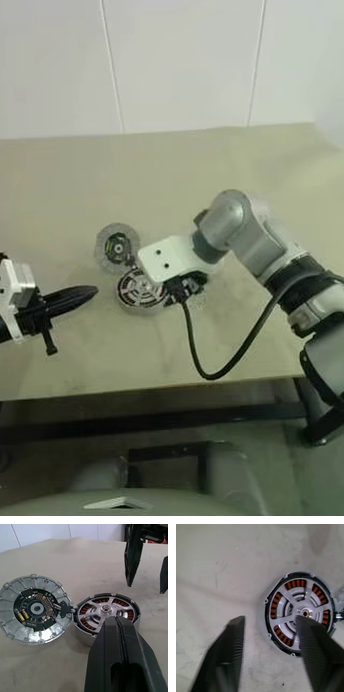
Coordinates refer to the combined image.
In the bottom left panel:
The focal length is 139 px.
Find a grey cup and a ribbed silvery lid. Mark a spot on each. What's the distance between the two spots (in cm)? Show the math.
Grey cup: pixel (138, 623), depth ≈ 17.1 cm
Ribbed silvery lid: pixel (12, 629), depth ≈ 14.6 cm
Gap in the image plane ≈ 14.0 cm
Depth gap = 17.1 - 14.6 = 2.5 cm
Distance = sqrt(gap in the image plane^2 + depth gap^2) = sqrt(14.0^2 + 2.5^2) = 14.2 cm
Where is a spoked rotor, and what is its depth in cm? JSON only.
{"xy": [96, 612], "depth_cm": 17.6}
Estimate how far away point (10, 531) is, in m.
0.575
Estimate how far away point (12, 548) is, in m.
0.605
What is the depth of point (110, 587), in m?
0.287
